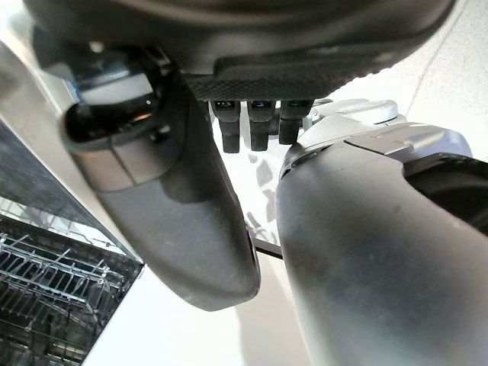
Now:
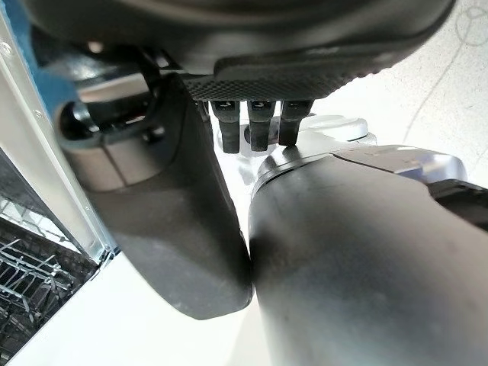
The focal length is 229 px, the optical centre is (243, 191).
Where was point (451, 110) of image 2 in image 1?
[473, 75]
